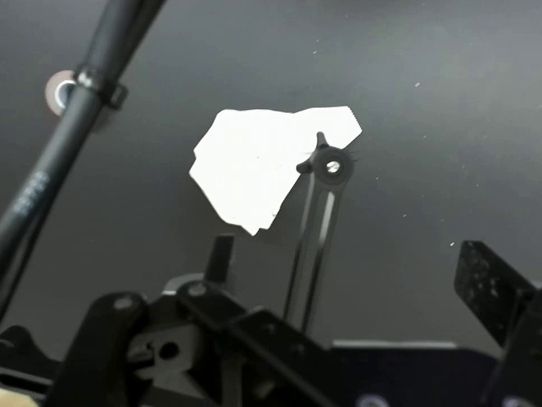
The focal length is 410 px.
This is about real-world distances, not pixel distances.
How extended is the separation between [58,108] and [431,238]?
451 millimetres

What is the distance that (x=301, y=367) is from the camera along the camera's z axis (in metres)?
0.080

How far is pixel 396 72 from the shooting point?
18.61 inches

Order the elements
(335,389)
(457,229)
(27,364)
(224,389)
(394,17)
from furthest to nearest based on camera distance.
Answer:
(457,229)
(394,17)
(27,364)
(224,389)
(335,389)

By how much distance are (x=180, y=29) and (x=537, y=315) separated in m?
0.455

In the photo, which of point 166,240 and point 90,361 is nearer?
point 90,361

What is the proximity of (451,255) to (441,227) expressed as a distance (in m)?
0.038

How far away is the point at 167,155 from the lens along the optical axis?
0.484 m

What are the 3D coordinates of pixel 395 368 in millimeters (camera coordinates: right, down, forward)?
(27, 35, 89)

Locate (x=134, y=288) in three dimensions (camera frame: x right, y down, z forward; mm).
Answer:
(-168, 105, 508)

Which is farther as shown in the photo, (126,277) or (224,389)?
(126,277)

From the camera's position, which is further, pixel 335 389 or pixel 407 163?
pixel 407 163

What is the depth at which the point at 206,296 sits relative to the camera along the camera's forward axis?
113 millimetres

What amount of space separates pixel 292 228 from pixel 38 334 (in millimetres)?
344

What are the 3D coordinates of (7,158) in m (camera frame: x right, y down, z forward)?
(-0.306, -0.052, 0.481)

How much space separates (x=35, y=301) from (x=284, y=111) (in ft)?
1.253

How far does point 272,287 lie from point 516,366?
0.437m

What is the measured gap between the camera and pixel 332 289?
51.1cm

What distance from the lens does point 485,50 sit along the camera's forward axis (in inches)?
18.53

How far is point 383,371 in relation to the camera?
87 mm

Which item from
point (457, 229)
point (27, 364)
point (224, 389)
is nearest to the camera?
point (224, 389)

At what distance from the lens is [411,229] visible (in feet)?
1.640

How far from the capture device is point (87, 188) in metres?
0.488
